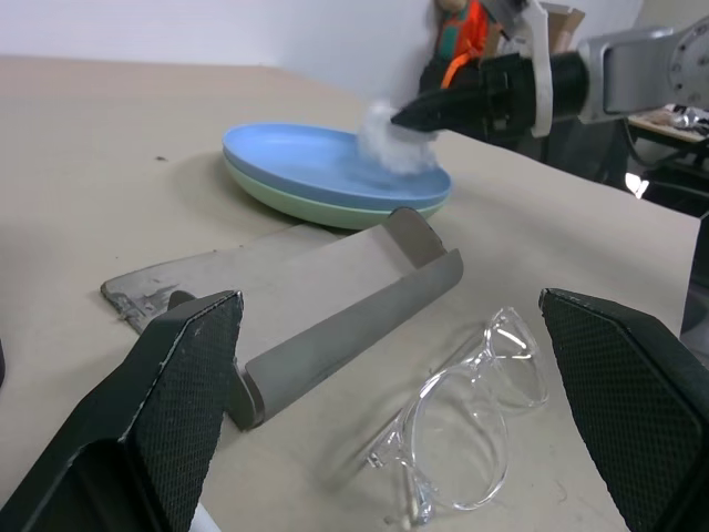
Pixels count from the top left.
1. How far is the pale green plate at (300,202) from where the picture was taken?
Approximately 0.264 metres.
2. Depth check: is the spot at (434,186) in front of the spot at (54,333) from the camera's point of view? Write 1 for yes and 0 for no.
0
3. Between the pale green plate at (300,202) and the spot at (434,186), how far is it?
Approximately 0.109 metres.
